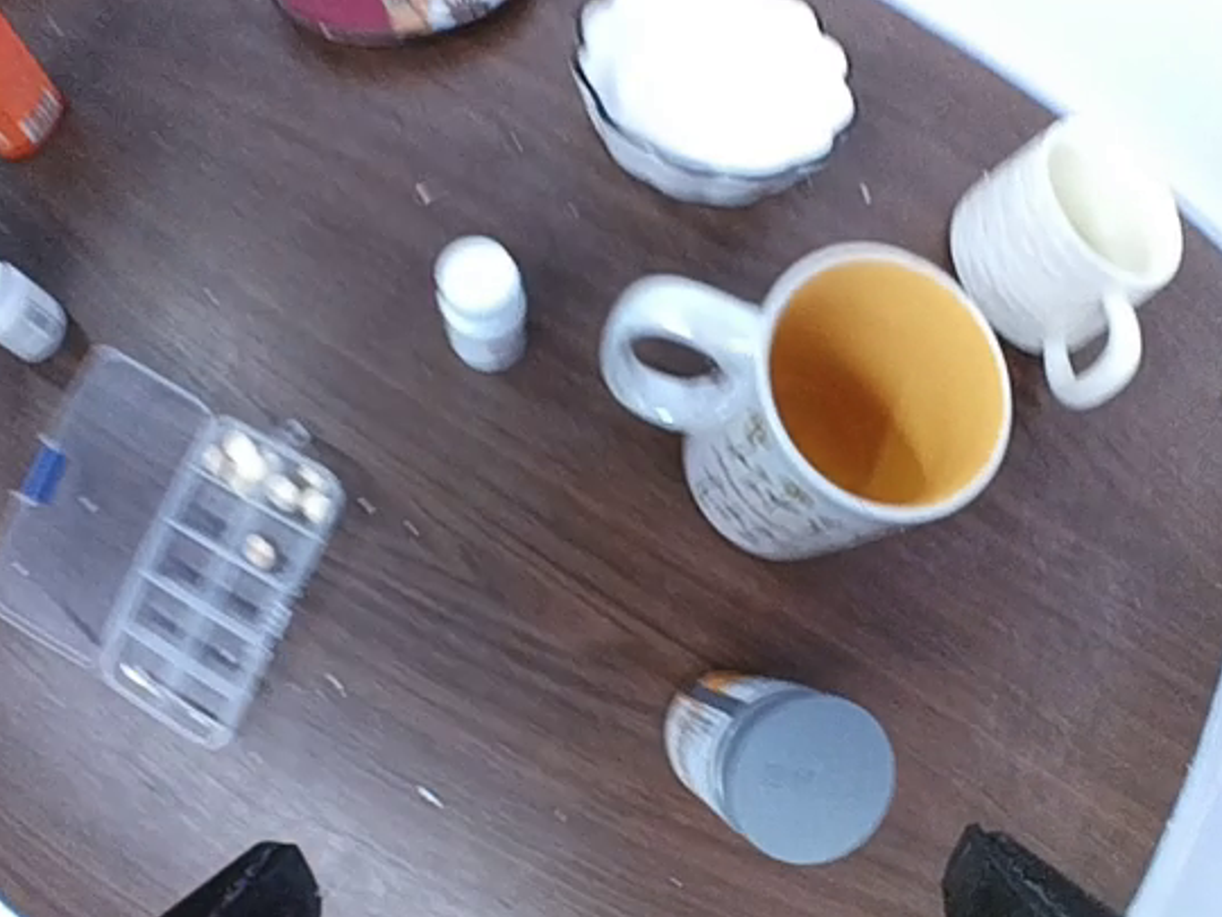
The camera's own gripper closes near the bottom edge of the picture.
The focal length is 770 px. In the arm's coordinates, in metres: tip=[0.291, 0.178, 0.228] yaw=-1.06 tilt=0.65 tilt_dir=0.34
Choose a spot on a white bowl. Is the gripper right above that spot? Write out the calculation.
White bowl: pixel (711, 75)
Where the gripper would land: (566, 733)
Error right in the image ≈ 0.073 m
Error up in the image ≈ 0.317 m
Image right, in the arm's axes = (cos(yaw), sin(yaw)) = (cos(-1.06), sin(-1.06)) = (0.489, -0.872)
Image up, in the arm's axes = (-sin(yaw), cos(yaw)) = (0.872, 0.489)
Move = error right · image right + error up · image up = 0.073 · (0.489, -0.872) + 0.317 · (0.872, 0.489) = (0.312, 0.091) m
New position = tip + move = (0.291, 0.178) + (0.312, 0.091) = (0.603, 0.269) m
Length of the move = √(0.312² + 0.091²) = 0.325 m
Lined up (within 0.02 m)? 0.325 ≥ 0.02, so no
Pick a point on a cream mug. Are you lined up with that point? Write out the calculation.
Cream mug: pixel (847, 420)
Where the gripper would land: (566, 733)
Error right in the image ≈ 0.121 m
Error up in the image ≈ 0.130 m
Image right, in the arm's axes = (cos(yaw), sin(yaw)) = (cos(-1.06), sin(-1.06)) = (0.489, -0.872)
Image up, in the arm's axes = (-sin(yaw), cos(yaw)) = (0.872, 0.489)
Move = error right · image right + error up · image up = 0.121 · (0.489, -0.872) + 0.130 · (0.872, 0.489) = (0.173, -0.042) m
New position = tip + move = (0.291, 0.178) + (0.173, -0.042) = (0.464, 0.136) m
Length of the move = √(0.173² + (-0.042)²) = 0.178 m
Lined up (within 0.02 m)? 0.178 ≥ 0.02, so no
